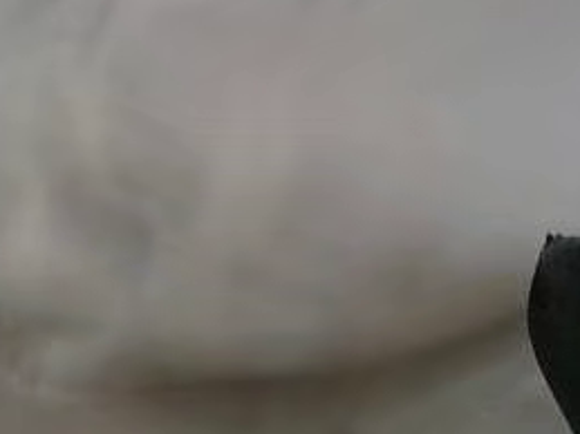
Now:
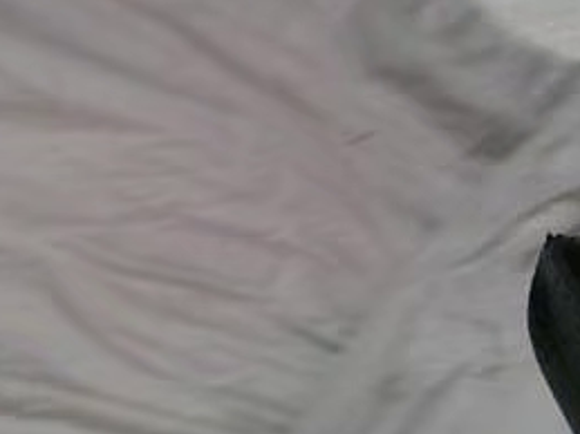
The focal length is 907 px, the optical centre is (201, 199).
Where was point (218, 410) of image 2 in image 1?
out of view
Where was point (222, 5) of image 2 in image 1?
out of view
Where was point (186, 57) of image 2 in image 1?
out of view
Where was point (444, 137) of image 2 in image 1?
out of view
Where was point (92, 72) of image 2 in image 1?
out of view
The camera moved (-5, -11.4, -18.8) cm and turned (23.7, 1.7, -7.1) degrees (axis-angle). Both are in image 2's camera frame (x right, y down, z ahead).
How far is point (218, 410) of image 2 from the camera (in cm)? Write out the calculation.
In image 1: out of view, so can't triangulate
Estimated depth ~ 49.3 cm
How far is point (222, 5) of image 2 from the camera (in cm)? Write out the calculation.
In image 1: out of view, so can't triangulate
Estimated depth ~ 91.3 cm
